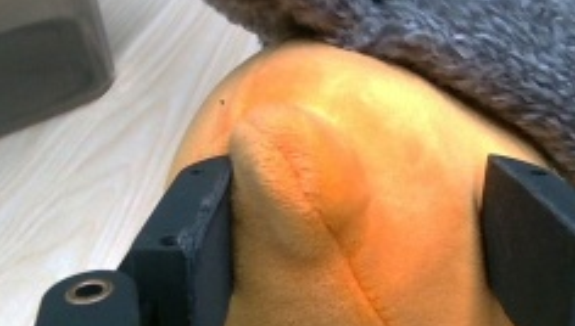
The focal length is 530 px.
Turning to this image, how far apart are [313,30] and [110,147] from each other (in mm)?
196

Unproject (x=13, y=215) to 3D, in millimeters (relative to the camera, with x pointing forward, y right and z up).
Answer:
(256, -129, -25)

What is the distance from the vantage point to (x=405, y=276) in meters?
0.081

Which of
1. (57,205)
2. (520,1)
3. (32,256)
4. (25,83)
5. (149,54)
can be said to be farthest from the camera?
(149,54)

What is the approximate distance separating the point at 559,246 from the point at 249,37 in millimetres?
307

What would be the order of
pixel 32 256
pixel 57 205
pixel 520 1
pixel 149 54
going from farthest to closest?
1. pixel 149 54
2. pixel 57 205
3. pixel 32 256
4. pixel 520 1

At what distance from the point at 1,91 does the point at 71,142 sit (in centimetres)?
4.4

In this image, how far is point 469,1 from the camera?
0.123 m

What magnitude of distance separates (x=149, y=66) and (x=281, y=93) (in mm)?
260

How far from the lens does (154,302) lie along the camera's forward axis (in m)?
0.065

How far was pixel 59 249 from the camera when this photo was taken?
238 millimetres

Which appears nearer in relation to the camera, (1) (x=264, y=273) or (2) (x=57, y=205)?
(1) (x=264, y=273)

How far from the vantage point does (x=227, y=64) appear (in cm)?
33.3

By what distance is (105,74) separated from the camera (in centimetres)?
31.4

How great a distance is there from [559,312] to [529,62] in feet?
0.236

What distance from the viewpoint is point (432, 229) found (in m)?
0.084

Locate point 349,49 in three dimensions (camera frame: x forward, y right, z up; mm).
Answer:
(116, 14, 25)

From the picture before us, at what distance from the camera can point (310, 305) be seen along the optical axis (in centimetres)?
8.0

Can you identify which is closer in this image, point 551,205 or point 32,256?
point 551,205

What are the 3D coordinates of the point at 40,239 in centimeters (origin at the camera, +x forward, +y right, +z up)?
(24.3, -11.1, -3.4)

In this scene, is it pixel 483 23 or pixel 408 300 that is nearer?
pixel 408 300

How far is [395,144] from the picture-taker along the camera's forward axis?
0.297 feet

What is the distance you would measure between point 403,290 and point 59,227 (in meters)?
0.206
